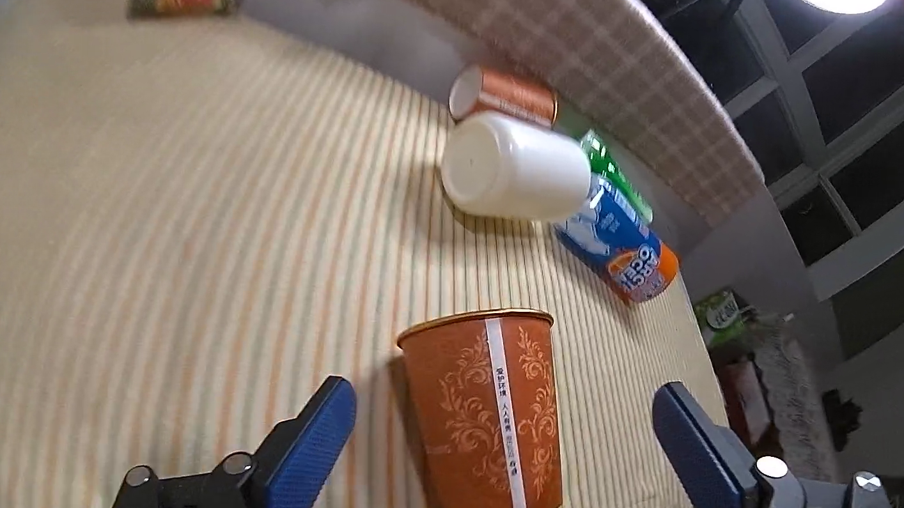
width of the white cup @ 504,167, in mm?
approximately 65 millimeters

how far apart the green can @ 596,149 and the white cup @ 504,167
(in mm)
approximately 176 millimeters

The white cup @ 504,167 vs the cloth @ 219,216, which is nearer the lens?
the cloth

